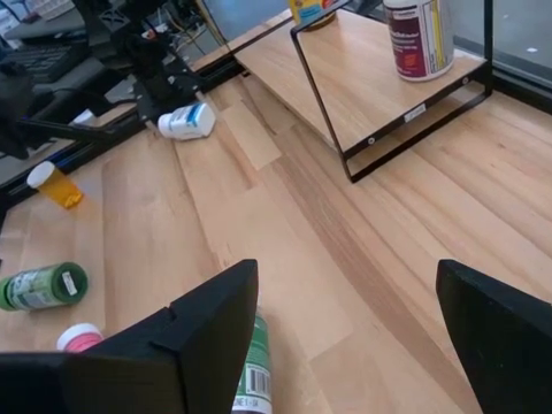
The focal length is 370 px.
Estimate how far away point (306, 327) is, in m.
0.328
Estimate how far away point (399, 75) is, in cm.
44.9
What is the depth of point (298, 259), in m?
0.381
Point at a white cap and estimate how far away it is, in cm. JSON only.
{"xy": [41, 171], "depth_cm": 58.0}
